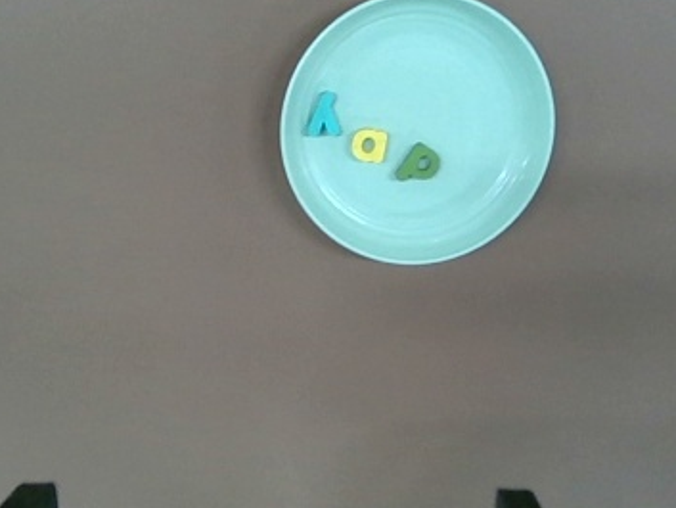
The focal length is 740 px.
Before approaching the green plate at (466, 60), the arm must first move 11.2cm to the right and 14.2cm up.
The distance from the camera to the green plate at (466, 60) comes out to 53.8cm.
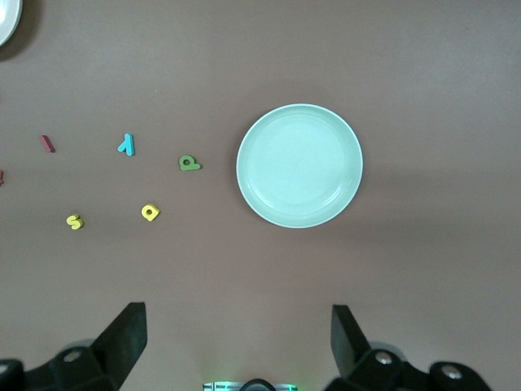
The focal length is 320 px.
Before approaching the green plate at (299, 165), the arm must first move 7.4cm to the right and 6.9cm up.
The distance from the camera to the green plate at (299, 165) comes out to 51.5cm.
